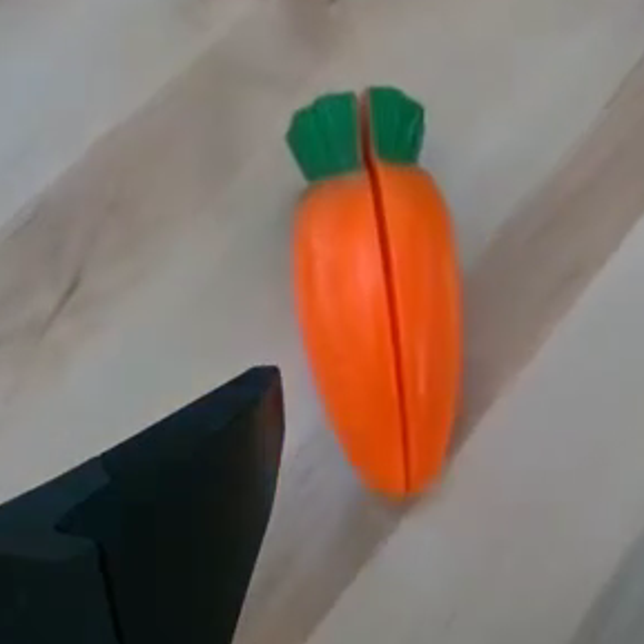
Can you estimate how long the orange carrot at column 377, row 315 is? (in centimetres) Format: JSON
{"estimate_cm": 9.0}

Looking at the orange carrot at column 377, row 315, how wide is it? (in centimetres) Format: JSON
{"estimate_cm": 3.6}

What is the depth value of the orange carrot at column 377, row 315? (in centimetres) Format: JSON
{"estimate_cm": 14.9}

